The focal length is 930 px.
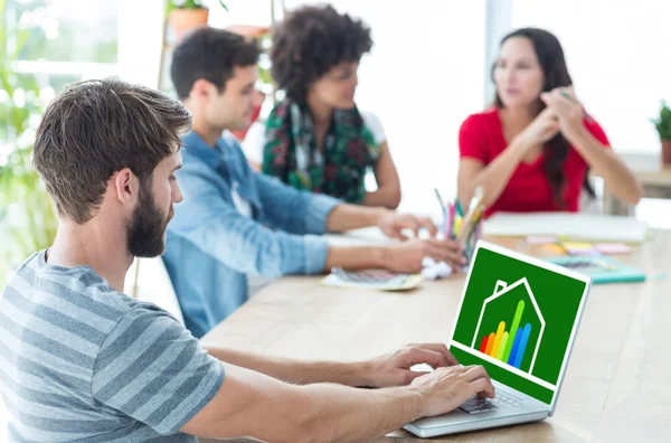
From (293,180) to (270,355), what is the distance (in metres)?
1.45

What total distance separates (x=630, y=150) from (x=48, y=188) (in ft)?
13.3

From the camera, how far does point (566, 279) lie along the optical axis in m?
1.39

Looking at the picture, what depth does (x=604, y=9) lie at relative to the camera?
15.5ft

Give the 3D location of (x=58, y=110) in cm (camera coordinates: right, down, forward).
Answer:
(-36, -14, 120)

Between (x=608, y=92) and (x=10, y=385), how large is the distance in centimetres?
418

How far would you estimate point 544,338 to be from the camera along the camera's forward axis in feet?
4.61

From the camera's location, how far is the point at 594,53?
4.81 meters

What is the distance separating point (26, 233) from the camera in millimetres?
3342

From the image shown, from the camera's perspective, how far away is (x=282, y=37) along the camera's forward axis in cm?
320

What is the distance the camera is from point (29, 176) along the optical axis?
326cm

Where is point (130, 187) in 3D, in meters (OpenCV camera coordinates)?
(-0.27, -0.04, 1.20)

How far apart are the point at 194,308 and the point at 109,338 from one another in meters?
1.29

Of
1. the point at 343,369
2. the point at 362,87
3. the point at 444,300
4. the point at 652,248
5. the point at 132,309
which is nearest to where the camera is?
the point at 132,309

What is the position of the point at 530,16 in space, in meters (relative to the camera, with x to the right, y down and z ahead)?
(1.02, -1.07, 4.84)

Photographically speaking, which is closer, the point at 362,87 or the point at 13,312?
the point at 13,312

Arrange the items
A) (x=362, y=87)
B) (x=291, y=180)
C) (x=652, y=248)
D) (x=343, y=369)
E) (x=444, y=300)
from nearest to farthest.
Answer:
(x=343, y=369)
(x=444, y=300)
(x=652, y=248)
(x=291, y=180)
(x=362, y=87)

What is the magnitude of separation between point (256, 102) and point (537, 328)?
1.41 metres

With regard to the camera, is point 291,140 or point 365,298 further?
point 291,140

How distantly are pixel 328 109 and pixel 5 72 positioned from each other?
43.5 inches

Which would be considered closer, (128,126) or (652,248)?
(128,126)

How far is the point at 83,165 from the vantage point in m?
1.18

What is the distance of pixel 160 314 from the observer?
1.16 m
